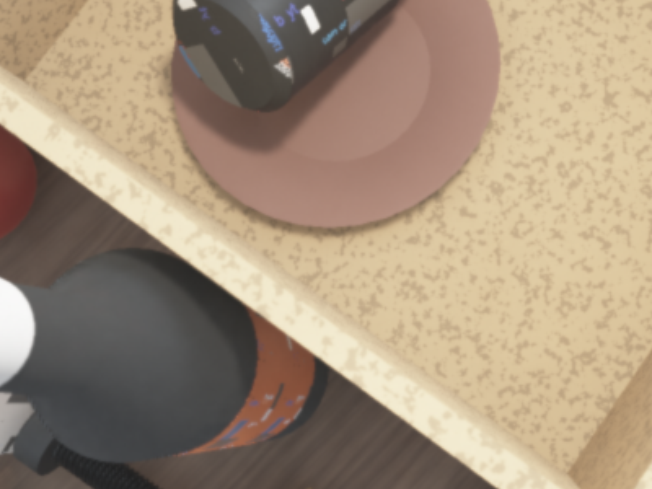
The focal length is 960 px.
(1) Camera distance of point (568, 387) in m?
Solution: 0.499 m
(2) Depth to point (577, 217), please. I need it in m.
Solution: 0.512 m
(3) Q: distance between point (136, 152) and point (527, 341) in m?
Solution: 0.245 m
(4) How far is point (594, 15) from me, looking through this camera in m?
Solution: 0.529 m
